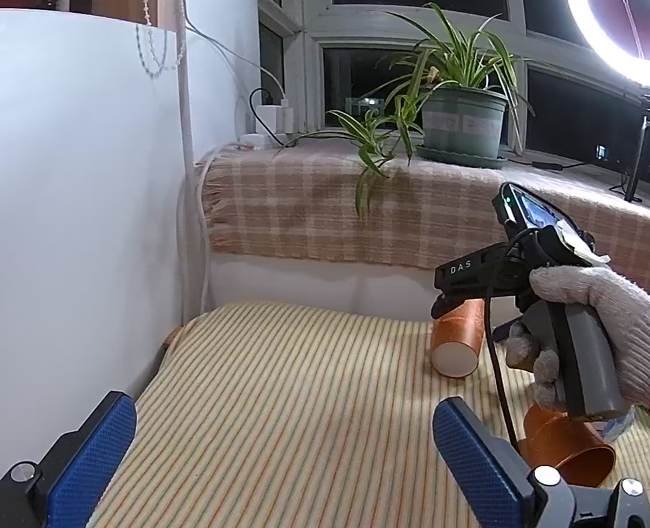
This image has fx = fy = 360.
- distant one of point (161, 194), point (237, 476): point (161, 194)
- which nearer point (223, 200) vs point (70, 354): point (70, 354)
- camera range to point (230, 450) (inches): 10
